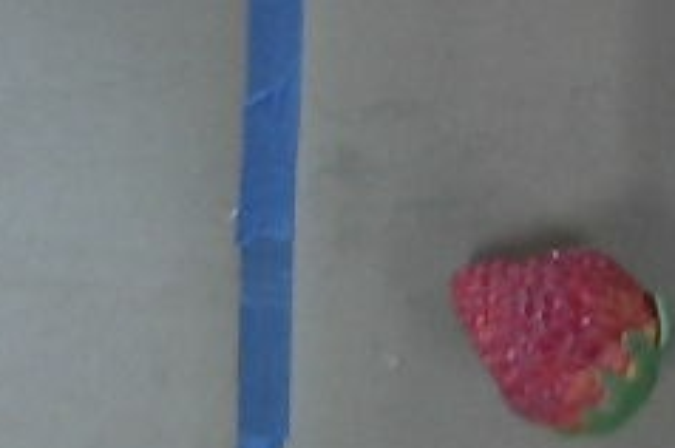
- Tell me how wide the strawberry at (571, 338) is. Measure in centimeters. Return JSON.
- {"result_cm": 3.3}
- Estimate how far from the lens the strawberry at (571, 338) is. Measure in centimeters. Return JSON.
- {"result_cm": 21.9}
